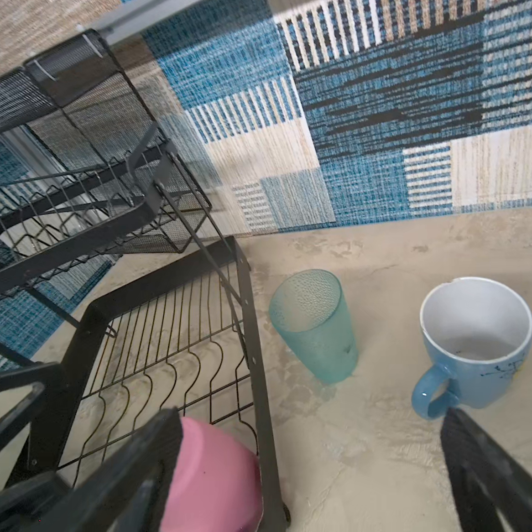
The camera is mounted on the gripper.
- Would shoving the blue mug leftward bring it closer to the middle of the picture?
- yes
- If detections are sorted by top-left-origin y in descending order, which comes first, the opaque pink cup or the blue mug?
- the opaque pink cup
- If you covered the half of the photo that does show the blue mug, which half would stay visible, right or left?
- left
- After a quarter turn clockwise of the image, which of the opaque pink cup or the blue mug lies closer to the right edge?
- the blue mug
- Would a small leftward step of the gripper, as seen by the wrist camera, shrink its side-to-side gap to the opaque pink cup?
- yes
